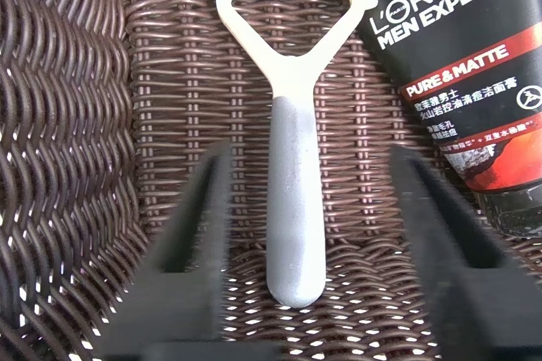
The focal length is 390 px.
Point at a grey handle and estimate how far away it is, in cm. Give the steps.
Pixel: (295, 205)
Opposite edges: (296, 97), (296, 307)
Span in the image = 307 - 97 = 210 px
Physical span ≈ 7.9 cm
Distance = focal length * physical span / span in the image = 390 * 7.9 / 210 = 14.7 cm
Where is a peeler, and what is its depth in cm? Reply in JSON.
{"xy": [295, 256], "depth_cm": 13.9}
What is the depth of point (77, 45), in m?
0.14
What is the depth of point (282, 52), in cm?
18.3
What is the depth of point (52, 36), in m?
0.12
